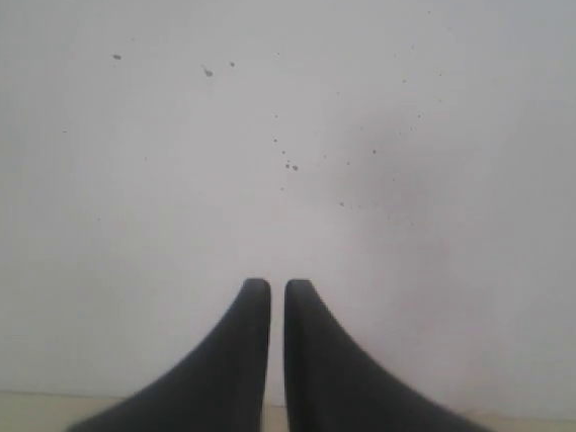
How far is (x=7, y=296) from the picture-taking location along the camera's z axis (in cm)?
56.7

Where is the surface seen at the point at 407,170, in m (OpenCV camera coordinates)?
(0.133, -0.051, 0.554)

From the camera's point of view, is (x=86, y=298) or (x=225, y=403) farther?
(x=86, y=298)

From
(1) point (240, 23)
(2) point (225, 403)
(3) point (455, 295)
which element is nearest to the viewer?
(2) point (225, 403)

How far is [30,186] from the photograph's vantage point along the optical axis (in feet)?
1.730

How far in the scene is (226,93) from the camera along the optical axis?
1.678 ft

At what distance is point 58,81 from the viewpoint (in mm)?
496

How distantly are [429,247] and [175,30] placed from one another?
36.8cm

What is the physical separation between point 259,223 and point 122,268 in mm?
163

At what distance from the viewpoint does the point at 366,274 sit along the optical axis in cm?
59.6

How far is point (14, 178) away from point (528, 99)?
551 mm

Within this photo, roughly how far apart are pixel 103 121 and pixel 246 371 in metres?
0.488

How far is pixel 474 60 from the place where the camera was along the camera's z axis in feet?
1.708

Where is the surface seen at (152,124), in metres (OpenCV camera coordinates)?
(-0.141, -0.095, 0.516)

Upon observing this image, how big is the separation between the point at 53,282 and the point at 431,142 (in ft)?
1.475

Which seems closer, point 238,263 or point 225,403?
point 225,403

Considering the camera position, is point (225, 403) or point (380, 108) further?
point (380, 108)

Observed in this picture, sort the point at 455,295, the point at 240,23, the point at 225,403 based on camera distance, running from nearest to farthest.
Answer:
the point at 225,403, the point at 240,23, the point at 455,295

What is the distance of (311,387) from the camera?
0.233 feet

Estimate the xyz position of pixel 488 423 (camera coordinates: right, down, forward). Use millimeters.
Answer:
(268, 277, 686)

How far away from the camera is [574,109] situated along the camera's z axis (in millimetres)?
545

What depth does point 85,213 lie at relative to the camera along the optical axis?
0.542 m
